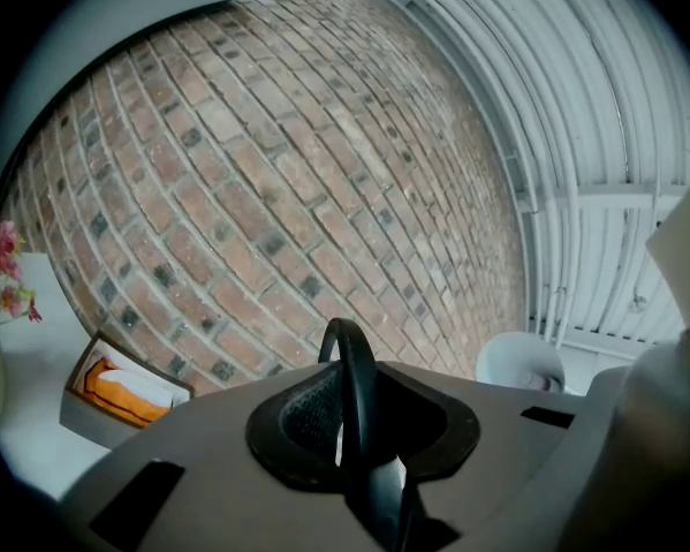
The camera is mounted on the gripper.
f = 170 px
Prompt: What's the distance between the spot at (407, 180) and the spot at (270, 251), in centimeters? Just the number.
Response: 37.2

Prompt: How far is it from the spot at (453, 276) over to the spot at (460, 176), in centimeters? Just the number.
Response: 36.9

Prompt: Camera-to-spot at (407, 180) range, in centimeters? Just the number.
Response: 40.1

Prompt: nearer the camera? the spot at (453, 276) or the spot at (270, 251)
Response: spot at (270, 251)

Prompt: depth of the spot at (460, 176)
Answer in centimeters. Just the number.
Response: 51.1

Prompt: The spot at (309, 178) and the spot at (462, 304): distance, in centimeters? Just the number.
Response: 65.0

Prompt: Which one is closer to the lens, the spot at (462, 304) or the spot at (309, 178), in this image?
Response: spot at (309, 178)

